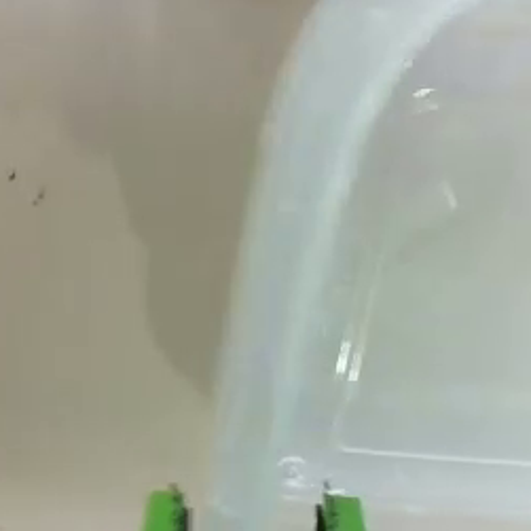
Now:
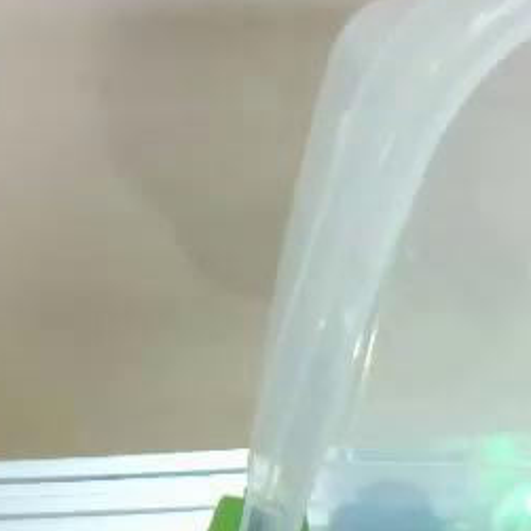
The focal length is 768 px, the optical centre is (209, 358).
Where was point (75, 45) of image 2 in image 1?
out of view
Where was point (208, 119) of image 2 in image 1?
[174, 246]
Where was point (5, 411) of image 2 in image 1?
out of view
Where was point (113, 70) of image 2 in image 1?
[45, 171]
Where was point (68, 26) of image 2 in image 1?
out of view
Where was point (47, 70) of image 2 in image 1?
out of view
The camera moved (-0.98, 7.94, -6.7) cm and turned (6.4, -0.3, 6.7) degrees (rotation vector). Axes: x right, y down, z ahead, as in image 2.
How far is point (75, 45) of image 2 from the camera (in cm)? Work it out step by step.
Match in image 1: out of view, so can't triangulate
Depth by eye ≈ 24.7 cm
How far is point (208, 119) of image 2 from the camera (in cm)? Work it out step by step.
Match in image 1: (174, 246)
Lens distortion: too large to triangulate
Depth by eye ≈ 26.5 cm
